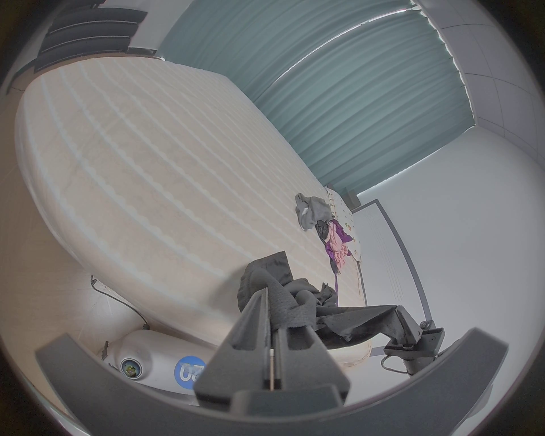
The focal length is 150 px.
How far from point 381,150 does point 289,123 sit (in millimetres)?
1144

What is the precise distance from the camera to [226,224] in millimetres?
352

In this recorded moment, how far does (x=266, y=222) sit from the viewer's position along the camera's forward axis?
18.77 inches

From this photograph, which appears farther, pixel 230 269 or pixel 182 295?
pixel 230 269

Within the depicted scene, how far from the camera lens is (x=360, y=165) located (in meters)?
1.595

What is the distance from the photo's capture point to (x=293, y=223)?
61.4cm

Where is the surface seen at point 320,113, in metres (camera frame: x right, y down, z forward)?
(0.509, -1.115, 1.314)

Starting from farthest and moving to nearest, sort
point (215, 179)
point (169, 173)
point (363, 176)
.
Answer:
point (363, 176)
point (215, 179)
point (169, 173)

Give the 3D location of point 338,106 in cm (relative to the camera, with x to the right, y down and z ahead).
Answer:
(69.3, -116.7, 122.2)

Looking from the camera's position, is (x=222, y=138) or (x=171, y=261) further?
(x=222, y=138)

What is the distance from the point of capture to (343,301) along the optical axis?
2.172 feet

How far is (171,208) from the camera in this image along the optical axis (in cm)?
25.9

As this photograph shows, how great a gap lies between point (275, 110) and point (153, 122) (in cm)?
147.4

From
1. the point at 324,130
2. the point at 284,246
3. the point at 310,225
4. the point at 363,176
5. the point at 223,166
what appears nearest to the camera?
the point at 223,166

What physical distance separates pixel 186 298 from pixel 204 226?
15.2cm

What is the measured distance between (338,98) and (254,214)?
1.599 metres

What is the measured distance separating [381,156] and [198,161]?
1.963 m

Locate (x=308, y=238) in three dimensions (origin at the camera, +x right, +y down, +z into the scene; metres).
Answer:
(0.173, 0.093, 0.674)

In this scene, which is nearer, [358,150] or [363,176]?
[358,150]

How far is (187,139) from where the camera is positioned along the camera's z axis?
1.181 ft

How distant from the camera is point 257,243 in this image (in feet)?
1.333

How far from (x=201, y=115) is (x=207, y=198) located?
1.248ft

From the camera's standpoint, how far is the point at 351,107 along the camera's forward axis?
1196 mm
